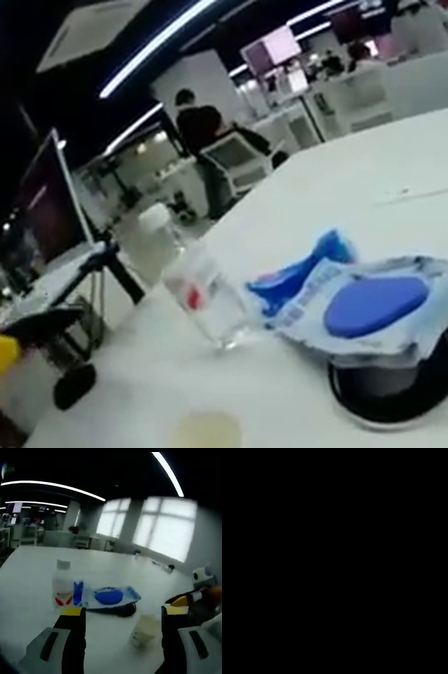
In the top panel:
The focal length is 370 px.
line length the spot at pixel (148,48) to the black round disc seen at (396,383): 512.0 centimetres
line length the spot at pixel (415,146) to the spot at pixel (276,262): 43.1 centimetres
line length the spot at pixel (222,139) to the spot at pixel (343,145): 195.6 centimetres
line length the spot at pixel (347,259) to the blue-and-white packet seen at (383,302): 14.7 centimetres
estimated depth of the black round disc seen at (396,383): 22.4 centimetres
depth of the blue-and-white packet seen at (383,302): 26.6 centimetres
distance from camera to the spot at pixel (343,145): 104.8 centimetres
the spot at pixel (148,48) camera depth: 452.1 centimetres
